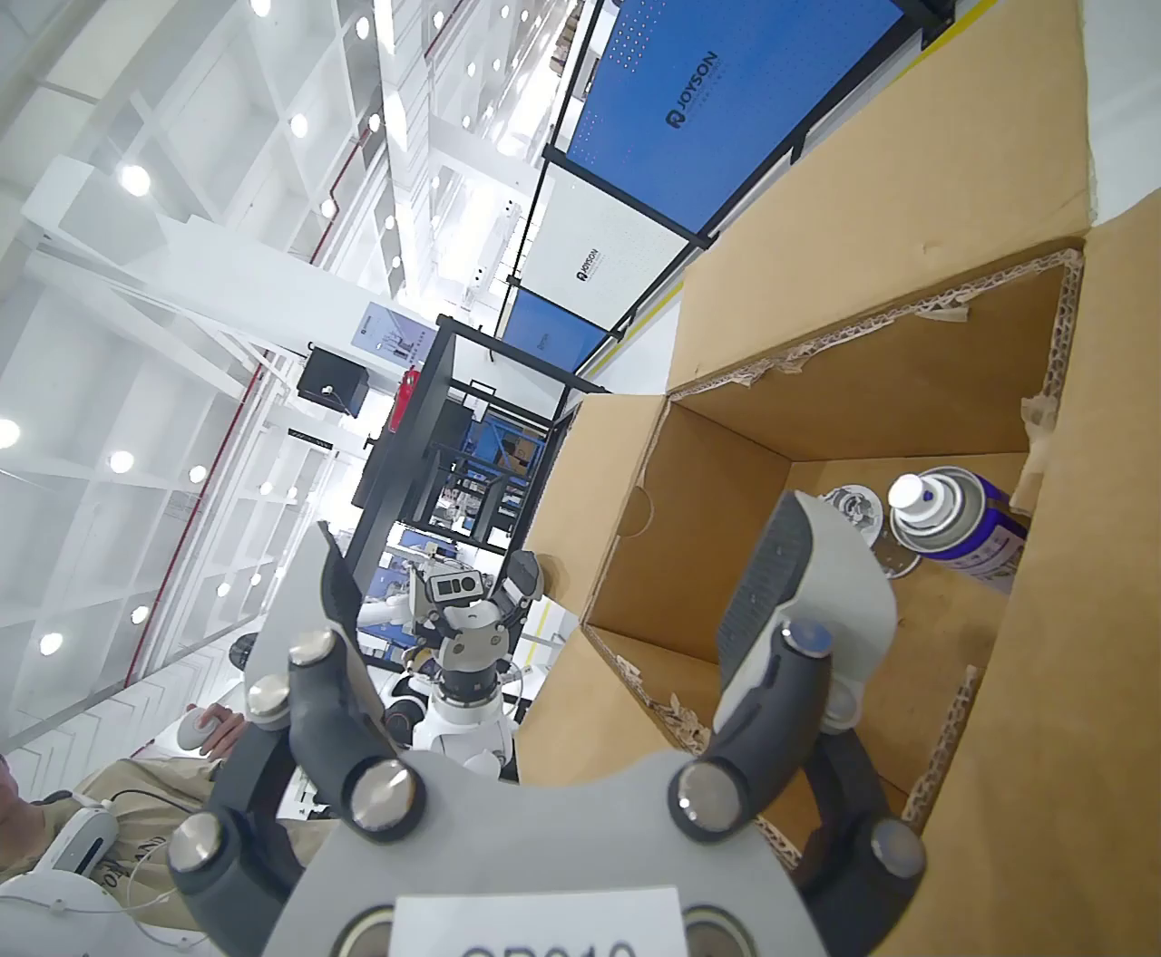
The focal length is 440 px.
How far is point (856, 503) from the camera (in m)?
0.305
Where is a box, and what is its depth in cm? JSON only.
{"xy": [873, 327], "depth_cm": 20.6}
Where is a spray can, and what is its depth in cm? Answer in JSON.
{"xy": [949, 513], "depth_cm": 19.3}
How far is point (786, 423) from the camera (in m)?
0.358
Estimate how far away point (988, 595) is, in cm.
24.0
